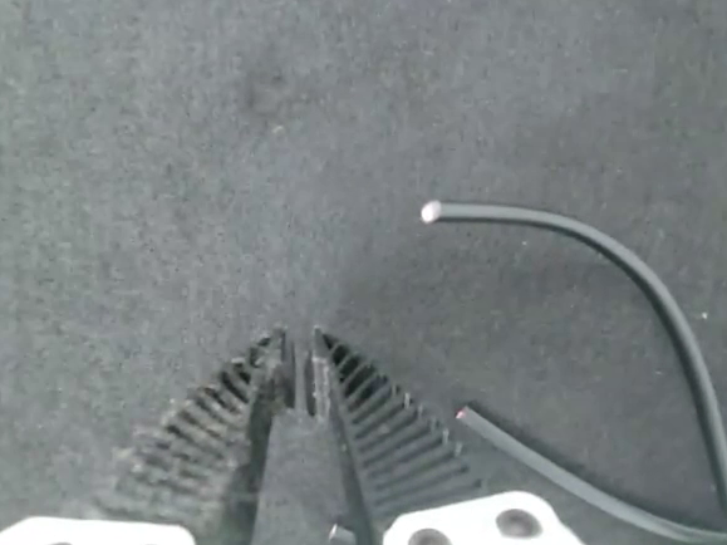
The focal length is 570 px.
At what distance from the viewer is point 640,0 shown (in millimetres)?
136

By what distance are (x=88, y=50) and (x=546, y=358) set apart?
0.135 metres

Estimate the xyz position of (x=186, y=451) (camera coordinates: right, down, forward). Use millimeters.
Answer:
(-28, 28, 90)

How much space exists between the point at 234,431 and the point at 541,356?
0.277 feet

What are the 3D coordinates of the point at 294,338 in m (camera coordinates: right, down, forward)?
(-0.017, 0.017, 0.144)

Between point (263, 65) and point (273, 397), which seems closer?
point (273, 397)

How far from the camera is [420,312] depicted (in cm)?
14.4

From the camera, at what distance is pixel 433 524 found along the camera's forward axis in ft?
0.252

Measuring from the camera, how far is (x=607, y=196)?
0.464ft

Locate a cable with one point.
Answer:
(600,246)

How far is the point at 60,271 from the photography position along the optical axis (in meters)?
0.140

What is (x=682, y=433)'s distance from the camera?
0.491 ft

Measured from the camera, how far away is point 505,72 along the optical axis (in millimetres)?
137

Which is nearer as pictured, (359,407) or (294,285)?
(359,407)

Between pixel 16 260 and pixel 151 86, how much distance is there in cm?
5.5

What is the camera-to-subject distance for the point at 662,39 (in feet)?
0.450

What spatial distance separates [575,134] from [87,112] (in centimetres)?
11.8

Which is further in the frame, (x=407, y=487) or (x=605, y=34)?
(x=605, y=34)
